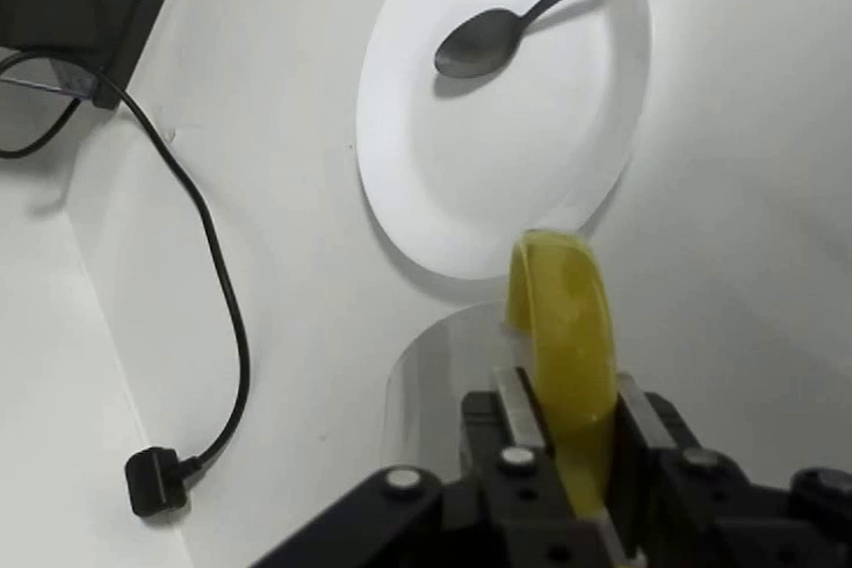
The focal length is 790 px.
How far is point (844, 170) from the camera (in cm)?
29.4
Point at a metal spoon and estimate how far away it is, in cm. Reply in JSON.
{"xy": [477, 48], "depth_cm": 39.9}
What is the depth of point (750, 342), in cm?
31.8
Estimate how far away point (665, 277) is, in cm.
34.3
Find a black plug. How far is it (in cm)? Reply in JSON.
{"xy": [157, 472], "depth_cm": 59.2}
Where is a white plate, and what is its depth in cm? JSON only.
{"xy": [492, 156], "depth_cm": 40.6}
